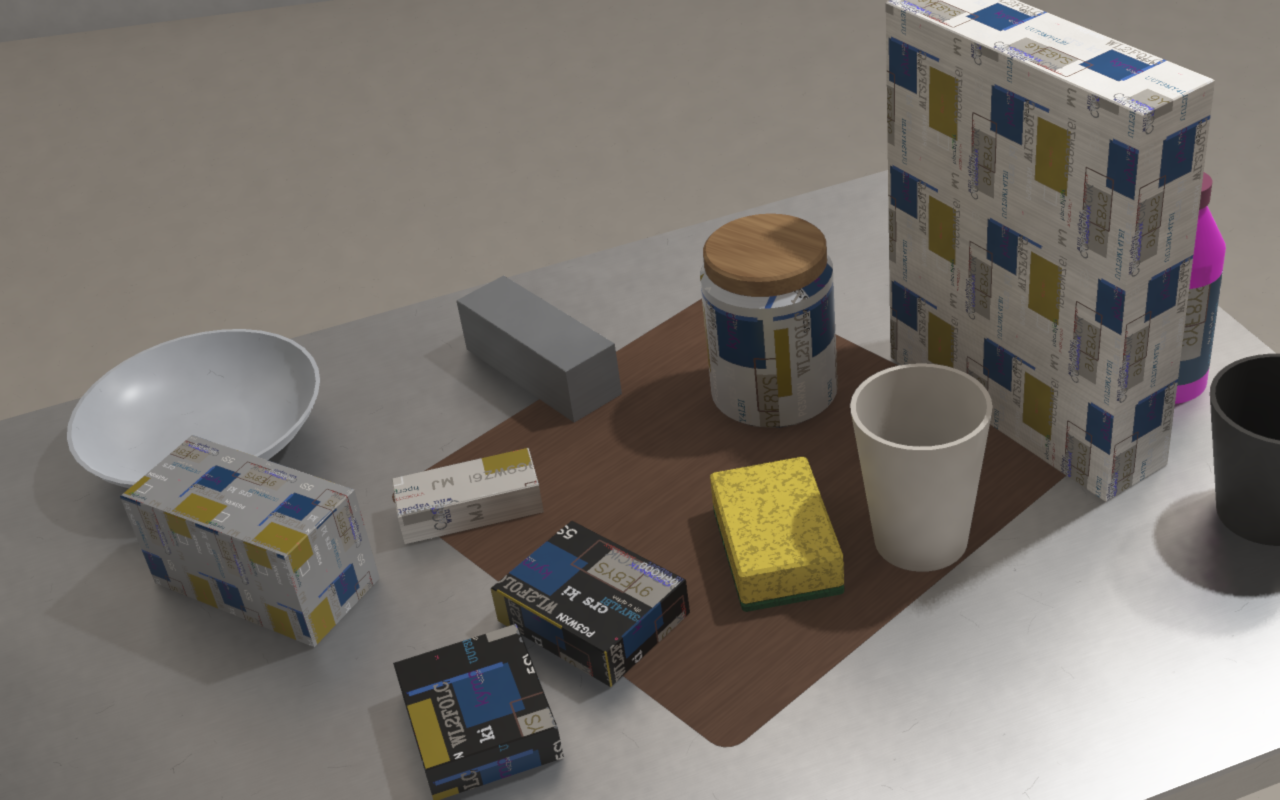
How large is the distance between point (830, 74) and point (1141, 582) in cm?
232.1

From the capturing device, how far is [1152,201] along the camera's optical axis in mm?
860

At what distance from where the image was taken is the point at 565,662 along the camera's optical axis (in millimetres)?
924

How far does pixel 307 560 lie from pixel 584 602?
0.163 meters

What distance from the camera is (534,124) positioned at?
3090 millimetres

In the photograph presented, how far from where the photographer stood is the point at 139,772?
2.928ft

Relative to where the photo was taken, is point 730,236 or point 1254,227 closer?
point 730,236

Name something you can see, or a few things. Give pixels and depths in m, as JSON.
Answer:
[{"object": "box", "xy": [467, 495], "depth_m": 1.013}]

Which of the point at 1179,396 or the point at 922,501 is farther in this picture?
the point at 1179,396

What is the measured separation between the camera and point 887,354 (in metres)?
1.124

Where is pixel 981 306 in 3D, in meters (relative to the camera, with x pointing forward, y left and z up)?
(1.004, -0.215, 0.059)

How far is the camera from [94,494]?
1094 mm

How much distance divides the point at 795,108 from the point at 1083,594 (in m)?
2.209

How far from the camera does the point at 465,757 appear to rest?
842mm

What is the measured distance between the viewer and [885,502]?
3.025 ft

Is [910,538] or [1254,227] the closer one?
[910,538]

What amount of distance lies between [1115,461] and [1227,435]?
0.078 metres

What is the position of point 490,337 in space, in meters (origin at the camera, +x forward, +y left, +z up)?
(1.140, 0.107, 0.045)
